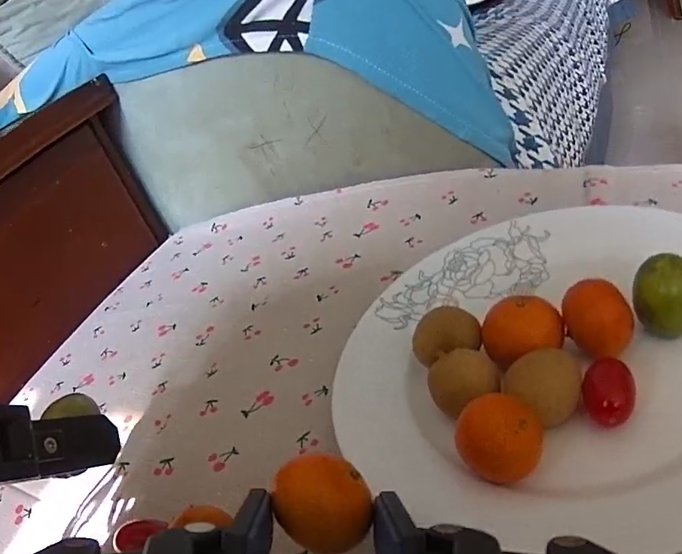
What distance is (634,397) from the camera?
17.4 centimetres

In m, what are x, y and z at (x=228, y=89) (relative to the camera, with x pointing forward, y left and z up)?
(0.416, 0.085, 0.149)

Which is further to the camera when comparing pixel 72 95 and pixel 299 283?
pixel 72 95

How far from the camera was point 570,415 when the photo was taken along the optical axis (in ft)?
0.597

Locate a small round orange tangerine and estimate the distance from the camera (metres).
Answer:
[322, 504], 0.128 metres

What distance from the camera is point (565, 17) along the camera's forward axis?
843mm

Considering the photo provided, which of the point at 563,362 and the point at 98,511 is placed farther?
the point at 98,511

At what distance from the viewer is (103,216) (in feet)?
1.544

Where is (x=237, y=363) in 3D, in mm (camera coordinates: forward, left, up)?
(306, 58, -47)

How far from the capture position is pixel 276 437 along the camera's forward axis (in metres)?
0.246

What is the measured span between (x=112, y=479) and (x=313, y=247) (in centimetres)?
20.6

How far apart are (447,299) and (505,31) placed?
480mm

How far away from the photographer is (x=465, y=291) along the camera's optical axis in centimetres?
27.5

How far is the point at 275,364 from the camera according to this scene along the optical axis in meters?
0.293

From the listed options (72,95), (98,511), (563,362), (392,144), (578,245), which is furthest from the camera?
(72,95)

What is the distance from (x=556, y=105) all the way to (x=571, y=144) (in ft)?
0.219

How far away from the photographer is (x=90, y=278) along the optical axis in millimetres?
454

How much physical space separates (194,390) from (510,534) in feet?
0.657
